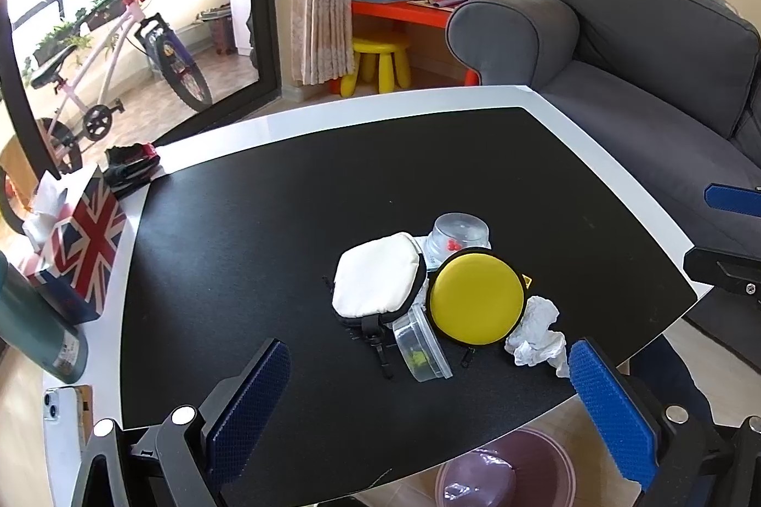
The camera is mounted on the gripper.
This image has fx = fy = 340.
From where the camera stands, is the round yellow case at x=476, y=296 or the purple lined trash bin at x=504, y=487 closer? the round yellow case
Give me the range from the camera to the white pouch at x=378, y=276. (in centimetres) 26.4 centimetres
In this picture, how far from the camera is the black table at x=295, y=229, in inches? 13.2 inches
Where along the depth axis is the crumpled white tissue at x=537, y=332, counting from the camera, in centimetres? 25.3 centimetres
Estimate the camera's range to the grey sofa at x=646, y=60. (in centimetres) 80.3 centimetres
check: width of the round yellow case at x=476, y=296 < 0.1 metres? yes
